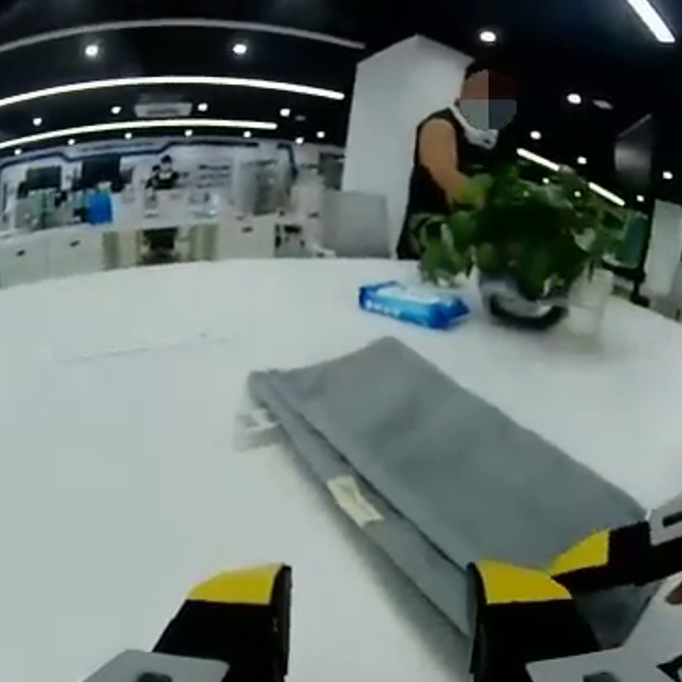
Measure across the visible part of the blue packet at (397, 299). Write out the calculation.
Actual size ≈ 18.2 cm
Edge pixels: (359, 289), (463, 318)
Size in the image = √((463 - 359)² + (318 - 289)²) = 108 px
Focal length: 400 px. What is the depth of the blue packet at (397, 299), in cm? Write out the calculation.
Depth = focal length × actual size / size in the image = 400 × 18.2 / 108 = 67.4 cm
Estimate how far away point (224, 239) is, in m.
2.46
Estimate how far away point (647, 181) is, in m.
1.22
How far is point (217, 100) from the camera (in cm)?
389.5
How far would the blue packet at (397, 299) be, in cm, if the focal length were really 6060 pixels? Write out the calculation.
Depth = focal length × actual size / size in the image = 6060 × 18.2 / 108 = 1021.2 cm
